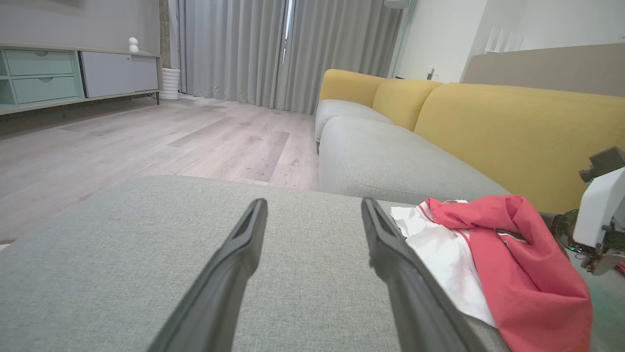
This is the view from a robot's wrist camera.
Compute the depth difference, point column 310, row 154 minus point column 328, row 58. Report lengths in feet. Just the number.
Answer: -4.7
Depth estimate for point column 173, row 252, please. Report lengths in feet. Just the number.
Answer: 0.8
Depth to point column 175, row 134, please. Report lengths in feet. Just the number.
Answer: 5.7
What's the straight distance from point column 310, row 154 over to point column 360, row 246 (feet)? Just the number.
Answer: 5.2
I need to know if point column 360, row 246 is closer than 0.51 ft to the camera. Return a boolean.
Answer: False
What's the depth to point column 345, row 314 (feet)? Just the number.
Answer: 0.7
